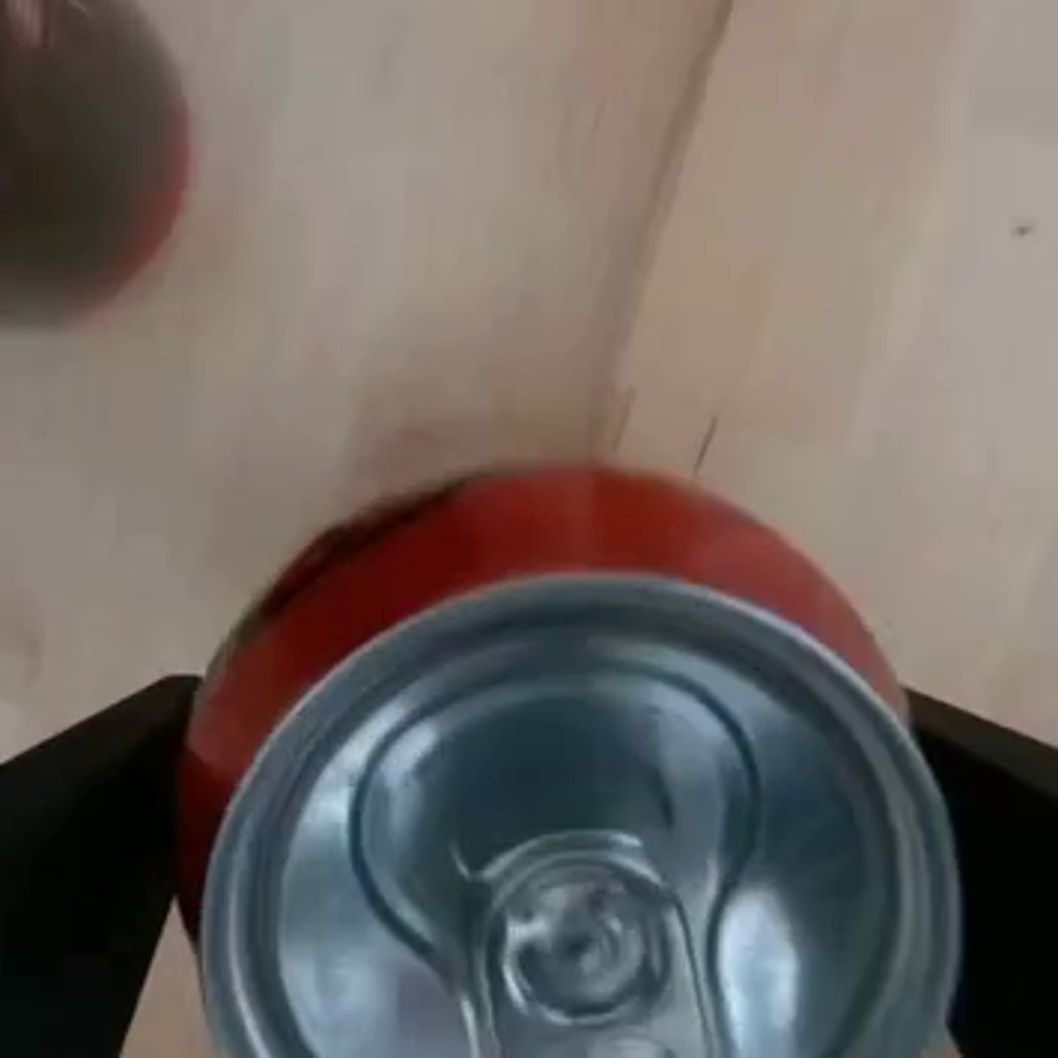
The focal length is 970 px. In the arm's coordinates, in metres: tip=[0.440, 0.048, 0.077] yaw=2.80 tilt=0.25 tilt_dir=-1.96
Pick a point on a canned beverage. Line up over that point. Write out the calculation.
Canned beverage: at (567, 850)
Spot straight below the gripper: (528, 707)
Error right in the image ≈ -0.001 m
Error up in the image ≈ 0.000 m
Image right, in the arm's axes = (cos(yaw), sin(yaw)) = (cos(2.80), sin(2.80)) = (-0.942, 0.335)
Image up, in the arm's axes = (-sin(yaw), cos(yaw)) = (-0.335, -0.942)
Move = error right × image right + error up × image up = -0.001 × (-0.942, 0.335) + 0.000 × (-0.335, -0.942) = (0.001, 0.000) m
New position = tip + move = (0.440, 0.048) + (0.001, 0.000) = (0.441, 0.048) m
Distance to move = √(0.001² + 0.000²) = 0.001 m
Lined up before the move (within 0.02 m)? 0.001 < 0.02, so yes
